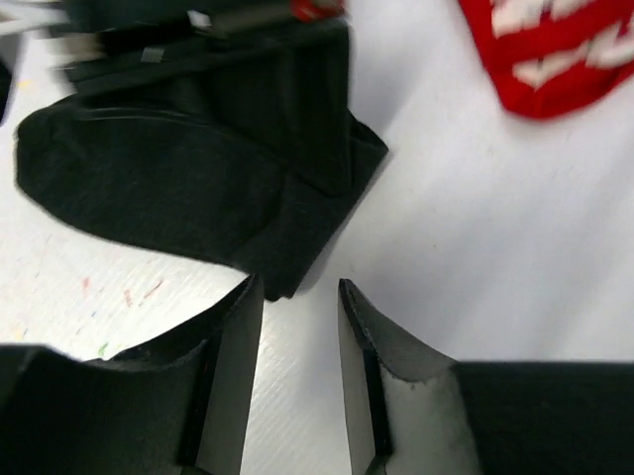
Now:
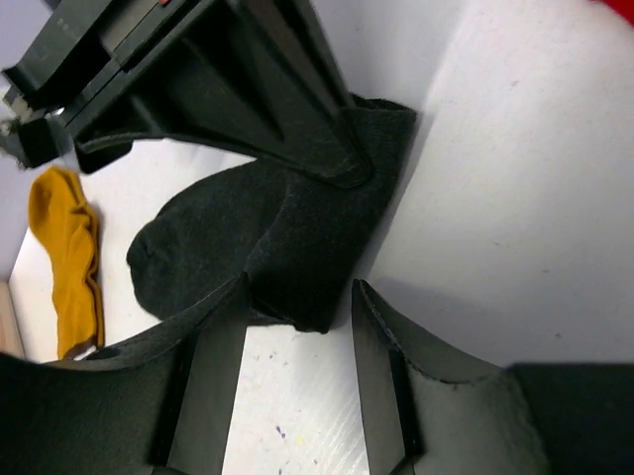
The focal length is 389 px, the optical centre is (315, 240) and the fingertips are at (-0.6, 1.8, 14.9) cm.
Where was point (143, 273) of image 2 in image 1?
[37, 158]
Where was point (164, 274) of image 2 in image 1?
[72, 171]
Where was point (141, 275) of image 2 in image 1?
[33, 159]
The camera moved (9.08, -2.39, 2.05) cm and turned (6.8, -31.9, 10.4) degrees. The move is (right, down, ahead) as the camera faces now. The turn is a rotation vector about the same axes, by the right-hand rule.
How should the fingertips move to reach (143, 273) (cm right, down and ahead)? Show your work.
Same point in image 1: (37, 158)
Lens distortion: small
Corrected for the turn = (37, 158) rotated by (-6.8, 31.9, -10.4) degrees = (287, 241)
Disparity in x = 287 - 143 = 144 px
Pixels from centre = 287 - 315 = -28 px
Depth = (focal length * move right - pixels from centre * move ahead) / disparity = (389 * 9.08 - (-28) * 2.05) / 144 = (3532.12 - (-57.4)) / 144 = 3589.52 / 144 = 24.9 cm
Right of the camera = (x - centre x) * depth / focal length = (143 - 315) * 24.9 / 389 = -11.0 cm
Down from the camera = (y - centre y) * depth / focal length = (273 - 240) * 24.9 / 389 = 2.1 cm
From the fingertips = (right, down, depth) - fingertips = (-11.0, 2.1, 24.9) - (-0.6, 1.8, 14.9) = (-10.4, 0.3, 10.0) cm
Between the fingers? no
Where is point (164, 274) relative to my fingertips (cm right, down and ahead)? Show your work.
Same point in image 1: (72, 171)
Lens distortion: small
Corrected for the turn = (72, 171) rotated by (-6.8, 31.9, -10.4) degrees = (312, 245)
Disparity in x = 312 - 164 = 148 px
Pixels from centre = 312 - 315 = -3 px
Depth = (focal length * move right - pixels from centre * move ahead) / disparity = (389 * 9.08 - (-3) * 2.05) / 148 = (3532.12 - (-6.15)) / 148 = 3538.27 / 148 = 23.9 cm
Right of the camera = (x - centre x) * depth / focal length = (164 - 315) * 23.9 / 389 = -9.3 cm
Down from the camera = (y - centre y) * depth / focal length = (274 - 240) * 23.9 / 389 = 2.1 cm
From the fingertips = (right, down, depth) - fingertips = (-9.3, 2.1, 23.9) - (-0.6, 1.8, 14.9) = (-8.7, 0.3, 9.0) cm
Between the fingers? no
